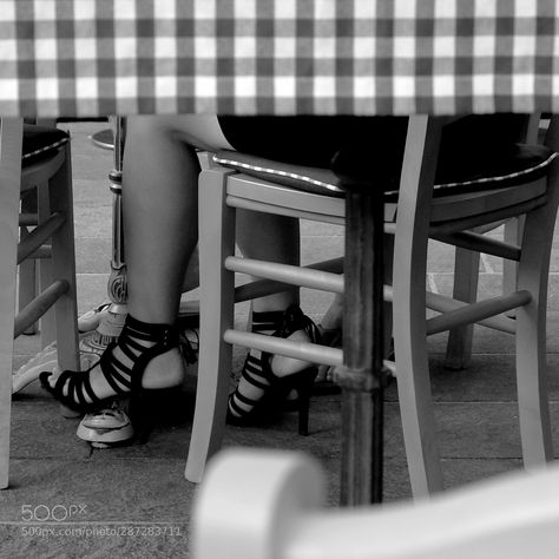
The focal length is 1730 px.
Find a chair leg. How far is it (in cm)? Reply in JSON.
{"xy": [414, 308], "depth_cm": 231.6}
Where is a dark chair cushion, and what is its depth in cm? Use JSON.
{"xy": [447, 170], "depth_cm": 237.1}
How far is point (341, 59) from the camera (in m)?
1.53
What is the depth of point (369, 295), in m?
1.59
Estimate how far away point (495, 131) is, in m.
2.45
